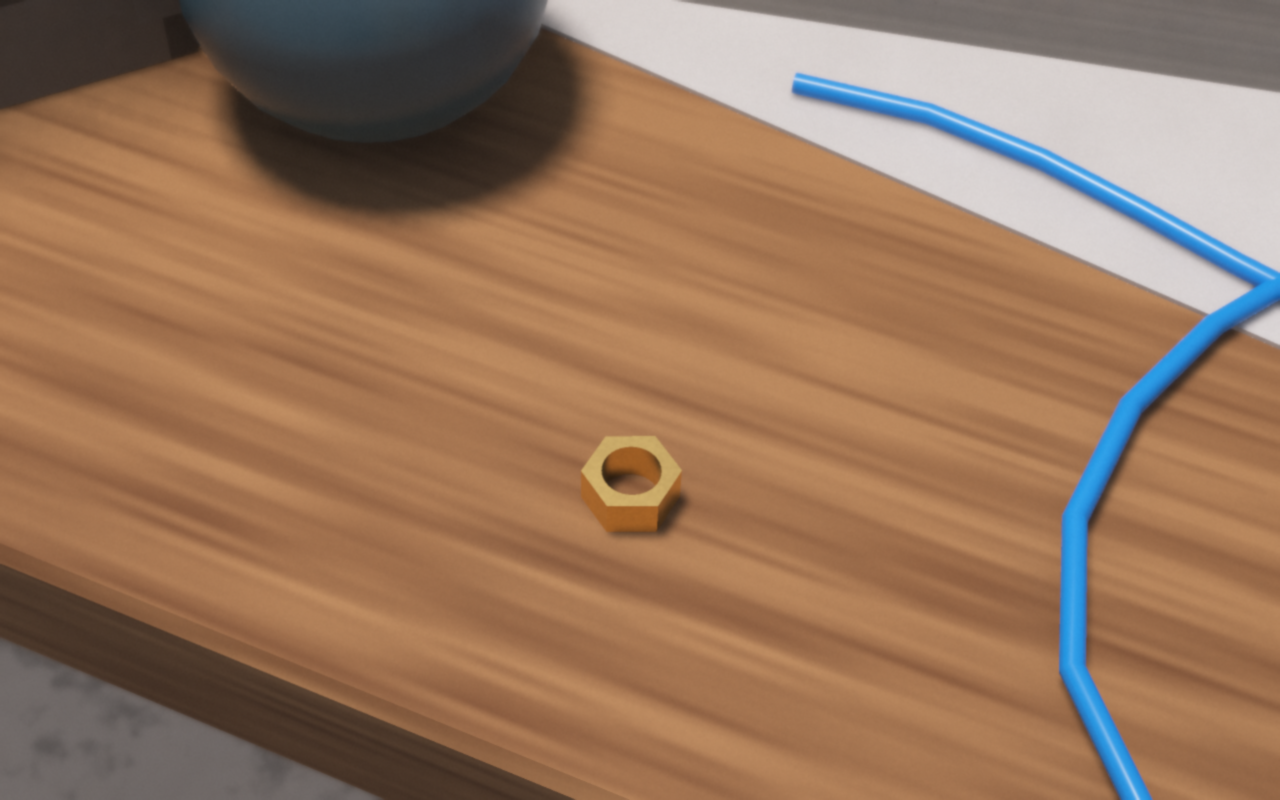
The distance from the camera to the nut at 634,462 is 27.5 cm.
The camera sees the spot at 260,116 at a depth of 32.5 cm.
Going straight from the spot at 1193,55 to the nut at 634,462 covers 13.8 cm.
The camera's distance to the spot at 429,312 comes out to 29.7 cm.
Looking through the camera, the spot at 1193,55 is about 33.3 cm away.
